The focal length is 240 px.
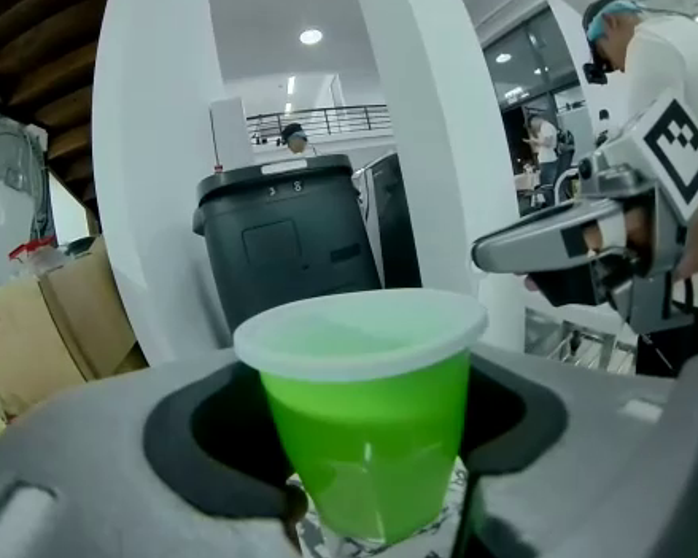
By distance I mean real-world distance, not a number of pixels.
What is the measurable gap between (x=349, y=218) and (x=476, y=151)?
0.440m

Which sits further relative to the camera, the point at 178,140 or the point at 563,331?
the point at 563,331

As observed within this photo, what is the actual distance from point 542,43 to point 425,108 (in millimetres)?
5843

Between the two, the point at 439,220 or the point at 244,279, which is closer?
the point at 439,220

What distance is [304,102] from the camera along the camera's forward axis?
425.4 centimetres

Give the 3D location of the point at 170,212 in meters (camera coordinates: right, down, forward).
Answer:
(-0.635, -0.210, 0.725)

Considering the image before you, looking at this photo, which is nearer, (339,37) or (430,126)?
(430,126)

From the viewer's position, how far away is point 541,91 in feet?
9.958

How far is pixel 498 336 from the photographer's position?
0.619m

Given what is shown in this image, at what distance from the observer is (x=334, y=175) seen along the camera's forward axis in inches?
28.35

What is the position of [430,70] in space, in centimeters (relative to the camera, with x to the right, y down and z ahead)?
(17.8, -45.4, 38.6)

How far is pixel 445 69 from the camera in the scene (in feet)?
1.275

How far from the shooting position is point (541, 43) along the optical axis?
2452 millimetres

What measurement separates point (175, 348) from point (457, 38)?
1.114 meters

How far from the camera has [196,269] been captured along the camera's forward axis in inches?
35.58

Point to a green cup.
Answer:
[363, 437]

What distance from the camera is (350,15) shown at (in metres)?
2.988

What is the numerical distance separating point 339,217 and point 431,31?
23.12 inches
